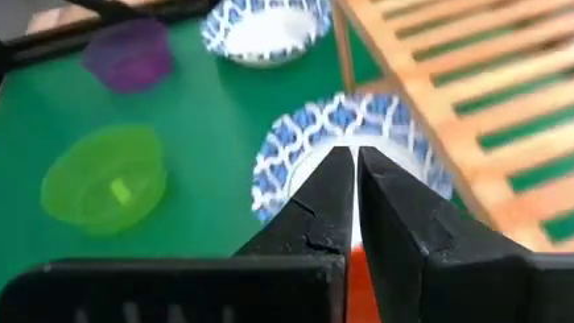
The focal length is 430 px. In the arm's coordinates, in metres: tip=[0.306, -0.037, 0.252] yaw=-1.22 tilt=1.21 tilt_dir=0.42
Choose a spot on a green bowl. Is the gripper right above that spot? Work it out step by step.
Green bowl: pixel (104, 182)
Spot straight below the gripper: (389, 307)
Error right in the image ≈ -0.300 m
Error up in the image ≈ 0.220 m
Image right, in the arm's axes = (cos(yaw), sin(yaw)) = (cos(-1.22), sin(-1.22)) = (0.344, -0.939)
Image up, in the arm's axes = (-sin(yaw), cos(yaw)) = (0.939, 0.344)
Move = error right × image right + error up × image up = -0.300 × (0.344, -0.939) + 0.220 × (0.939, 0.344) = (0.103, 0.357) m
New position = tip + move = (0.306, -0.037) + (0.103, 0.357) = (0.409, 0.320) m
Length of the move = √(0.103² + 0.357²) = 0.372 m
Lined up (within 0.02 m)? 0.372 ≥ 0.02, so no
